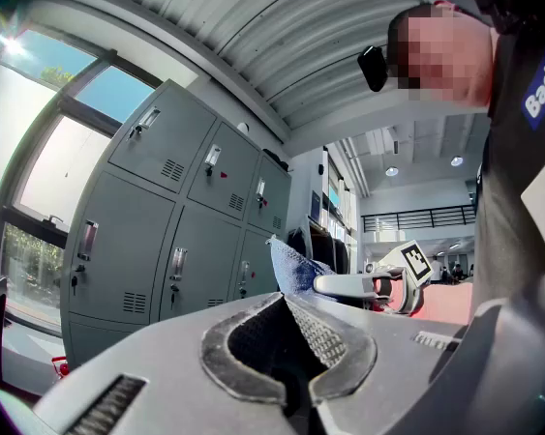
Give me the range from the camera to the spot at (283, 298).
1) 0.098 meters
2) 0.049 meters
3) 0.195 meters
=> 1) 0.098 meters
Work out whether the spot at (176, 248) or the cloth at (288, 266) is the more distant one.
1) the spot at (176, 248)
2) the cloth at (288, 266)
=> 1) the spot at (176, 248)
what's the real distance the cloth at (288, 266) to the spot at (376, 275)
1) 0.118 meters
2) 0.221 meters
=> 1) 0.118 meters
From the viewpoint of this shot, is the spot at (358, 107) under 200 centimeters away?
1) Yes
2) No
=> 1) Yes
